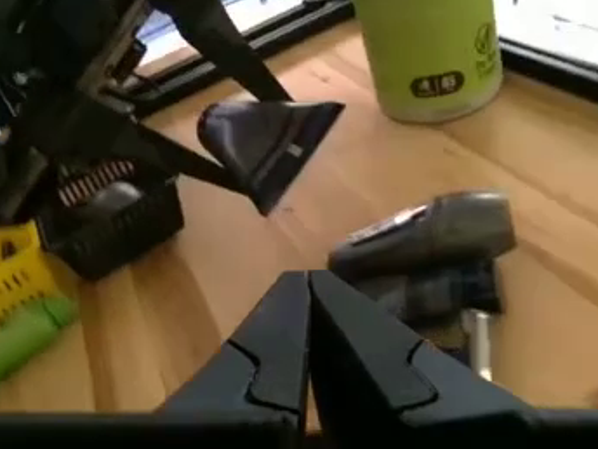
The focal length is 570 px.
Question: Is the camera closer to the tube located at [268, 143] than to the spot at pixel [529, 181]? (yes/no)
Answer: yes

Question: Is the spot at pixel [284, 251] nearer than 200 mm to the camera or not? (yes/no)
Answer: no

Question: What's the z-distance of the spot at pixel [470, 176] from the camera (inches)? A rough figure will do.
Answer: 16 in

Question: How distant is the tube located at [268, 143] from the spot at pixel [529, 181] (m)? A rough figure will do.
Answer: 0.24 m

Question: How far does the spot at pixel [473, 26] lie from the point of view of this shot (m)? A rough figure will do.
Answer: 0.42 m

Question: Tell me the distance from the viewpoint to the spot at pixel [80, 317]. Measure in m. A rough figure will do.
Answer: 0.40 m

